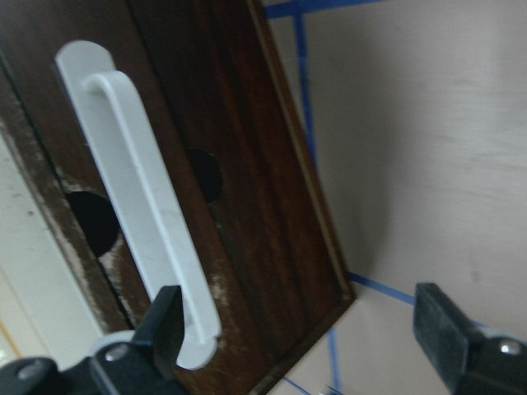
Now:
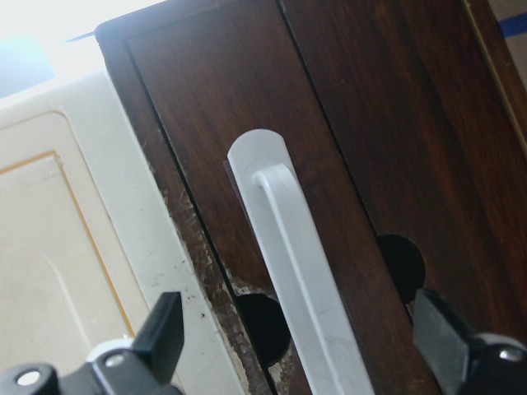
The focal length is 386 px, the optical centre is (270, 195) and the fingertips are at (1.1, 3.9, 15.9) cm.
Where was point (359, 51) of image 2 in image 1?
out of view
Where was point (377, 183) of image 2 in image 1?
[186, 108]
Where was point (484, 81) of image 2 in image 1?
[256, 46]
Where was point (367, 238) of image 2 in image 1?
[179, 150]
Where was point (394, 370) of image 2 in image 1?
[203, 252]
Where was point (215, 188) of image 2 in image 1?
[42, 88]
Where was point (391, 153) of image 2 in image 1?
[196, 86]
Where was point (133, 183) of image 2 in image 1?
out of view
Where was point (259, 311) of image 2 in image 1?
[89, 207]
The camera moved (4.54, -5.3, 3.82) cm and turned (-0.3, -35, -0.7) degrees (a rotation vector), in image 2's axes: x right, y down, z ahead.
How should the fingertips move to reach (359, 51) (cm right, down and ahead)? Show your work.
Same point in image 1: out of view, so can't triangulate
Depth ~ 20.2 cm
Right of the camera = (x - centre x) * depth / focal length = (359 - 270) * 20.2 / 386 = 4.7 cm
Down from the camera = (y - centre y) * depth / focal length = (51 - 195) * 20.2 / 386 = -7.5 cm
From the fingertips = (right, down, depth) - fingertips = (4.7, -7.5, 20.2) - (1.1, 3.9, 15.9) = (3.6, -11.4, 4.3) cm
Between the fingers? no
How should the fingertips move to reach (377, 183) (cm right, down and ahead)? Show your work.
Same point in image 1: (186, 108)
Lens distortion: small
With the camera's turn undone = (186, 108) rotated by (0.3, 35, 0.7) degrees = (433, 101)
Disparity in y = 101 - 183 = -82 px
Pixels from centre = 101 - 195 = -94 px
Depth = (focal length * move down - pixels from centre * move ahead) / disparity = (386 * (-5.3) - (-94) * 3.82) / (-82) = (-2045.8 - (-359.08)) / (-82) = -1686.72 / (-82) = 20.6 cm
Right of the camera = (x - centre x) * depth / focal length = (377 - 270) * 20.6 / 386 = 5.7 cm
Down from the camera = (y - centre y) * depth / focal length = (183 - 195) * 20.6 / 386 = -0.6 cm
From the fingertips = (right, down, depth) - fingertips = (5.7, -0.6, 20.6) - (1.1, 3.9, 15.9) = (4.6, -4.5, 4.7) cm
Between the fingers? no
